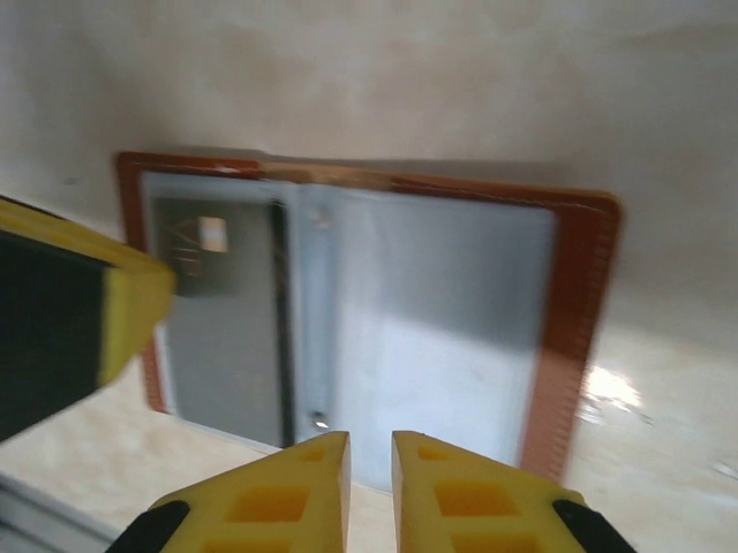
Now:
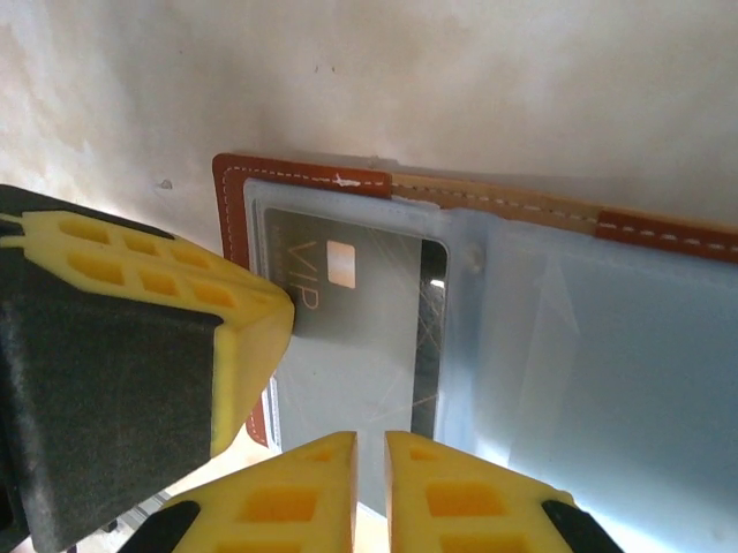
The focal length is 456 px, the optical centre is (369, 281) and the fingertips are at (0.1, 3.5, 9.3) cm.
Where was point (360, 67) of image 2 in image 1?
[238, 86]
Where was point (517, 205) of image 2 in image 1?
[345, 178]
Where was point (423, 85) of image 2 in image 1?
[283, 99]
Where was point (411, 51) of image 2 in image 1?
[274, 76]
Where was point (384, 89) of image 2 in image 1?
[256, 101]
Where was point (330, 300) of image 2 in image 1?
[207, 265]
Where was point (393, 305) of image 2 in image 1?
[257, 263]
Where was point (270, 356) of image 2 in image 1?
[155, 306]
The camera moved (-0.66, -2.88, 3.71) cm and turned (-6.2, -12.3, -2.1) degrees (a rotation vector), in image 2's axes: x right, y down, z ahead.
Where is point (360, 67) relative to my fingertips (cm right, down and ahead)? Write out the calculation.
Same point in image 1: (238, 86)
Lens distortion: small
With the camera's turn undone = (238, 86) rotated by (6.2, 12.3, 2.1) degrees = (343, 30)
Disparity in y = 30 − 67 = -37 px
Pixels from centre = 30 − 281 = -251 px
Depth = (focal length × move down − pixels from centre × move ahead) / disparity = (456 × (-2.88) − (-251) × 3.71) / (-37) = (-1313.28 − (-931.21)) / (-37) = -382.07 / (-37) = 10.3 cm
Right of the camera = (x − centre x) × depth / focal length = (360 − 369) × 10.3 / 456 = -0.2 cm
Down from the camera = (y − centre y) × depth / focal length = (67 − 281) × 10.3 / 456 = -4.8 cm
Offset = (right, down, depth) − fingertips = (-0.2, -4.8, 10.3) − (0.1, 3.5, 9.3) = (-0.3, -8.3, 1.0) cm
Is that point where the fingertips would close? no
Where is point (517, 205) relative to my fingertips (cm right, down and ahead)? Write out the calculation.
Same point in image 1: (345, 178)
Lens distortion: small
With the camera's turn undone = (345, 178) rotated by (6.2, 12.3, 2.1) degrees = (449, 124)
Disparity in y = 124 − 205 = -81 px
Pixels from centre = 124 − 281 = -157 px
Depth = (focal length × move down − pixels from centre × move ahead) / disparity = (456 × (-2.88) − (-157) × 3.71) / (-81) = (-1313.28 − (-582.47)) / (-81) = -730.81 / (-81) = 9.0 cm
Right of the camera = (x − centre x) × depth / focal length = (517 − 369) × 9.0 / 456 = 2.9 cm
Down from the camera = (y − centre y) × depth / focal length = (205 − 281) × 9.0 / 456 = -1.5 cm
Offset = (right, down, depth) − fingertips = (2.9, -1.5, 9.0) − (0.1, 3.5, 9.3) = (2.8, -5.0, -0.3) cm
Is that point where the fingertips would close? no
